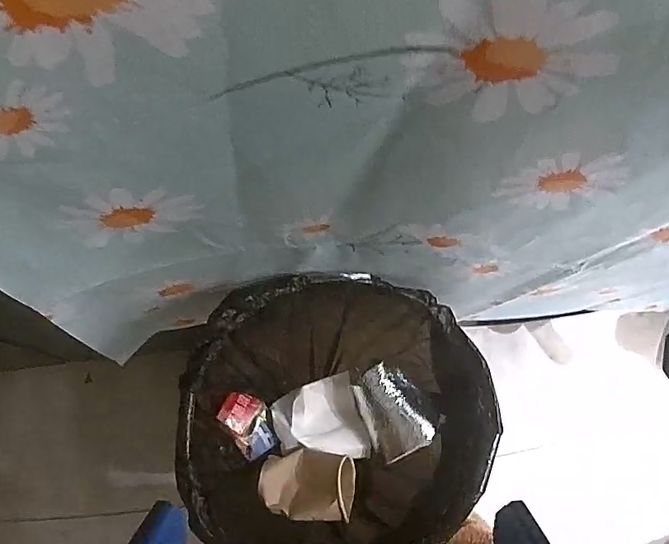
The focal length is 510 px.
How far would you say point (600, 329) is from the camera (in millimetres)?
1079

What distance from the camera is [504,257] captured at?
0.321 meters

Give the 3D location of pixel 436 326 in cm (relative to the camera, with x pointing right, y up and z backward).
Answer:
(8.4, -4.3, -41.1)

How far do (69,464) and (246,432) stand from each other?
527mm

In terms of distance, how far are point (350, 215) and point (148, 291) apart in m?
0.156

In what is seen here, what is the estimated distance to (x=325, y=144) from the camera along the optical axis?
168 mm

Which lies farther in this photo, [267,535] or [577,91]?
[267,535]

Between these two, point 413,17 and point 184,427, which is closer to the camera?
point 413,17

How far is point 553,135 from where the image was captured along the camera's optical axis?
16.4cm

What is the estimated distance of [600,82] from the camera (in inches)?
5.07

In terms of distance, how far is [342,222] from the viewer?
0.255 m

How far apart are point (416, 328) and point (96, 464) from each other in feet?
2.106

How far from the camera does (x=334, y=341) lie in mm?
448

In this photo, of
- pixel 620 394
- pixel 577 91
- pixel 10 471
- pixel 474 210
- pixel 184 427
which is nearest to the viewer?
pixel 577 91

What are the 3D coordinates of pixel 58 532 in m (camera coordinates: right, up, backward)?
(-0.490, -0.427, -0.708)

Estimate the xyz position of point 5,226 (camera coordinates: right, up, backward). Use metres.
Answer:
(-0.126, 0.024, -0.168)

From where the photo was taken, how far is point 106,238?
0.704 feet

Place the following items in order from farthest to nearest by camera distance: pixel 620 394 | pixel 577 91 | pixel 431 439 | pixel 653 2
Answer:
pixel 620 394, pixel 431 439, pixel 577 91, pixel 653 2

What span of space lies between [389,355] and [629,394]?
3.047ft

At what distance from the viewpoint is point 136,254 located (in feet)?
0.810

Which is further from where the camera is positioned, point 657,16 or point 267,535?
point 267,535

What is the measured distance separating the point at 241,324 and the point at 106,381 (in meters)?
0.545

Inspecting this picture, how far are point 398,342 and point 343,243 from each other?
0.535 feet
